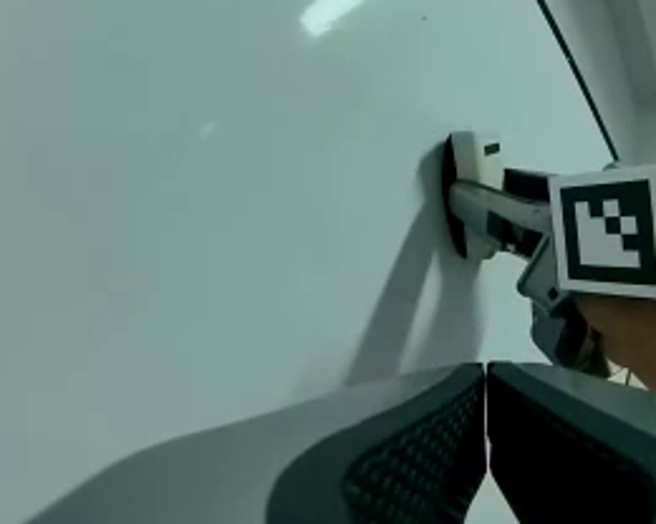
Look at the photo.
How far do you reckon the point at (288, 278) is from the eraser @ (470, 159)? Roughly 6 inches.
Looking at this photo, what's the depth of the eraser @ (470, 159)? Roughly 11 inches.
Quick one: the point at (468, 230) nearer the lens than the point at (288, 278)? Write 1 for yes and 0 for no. 0
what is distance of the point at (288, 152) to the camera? Roughly 9 inches.
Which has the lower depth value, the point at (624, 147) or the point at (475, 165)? The point at (475, 165).
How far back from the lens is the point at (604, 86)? Roughly 59 inches.
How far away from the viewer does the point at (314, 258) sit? Roughly 10 inches.
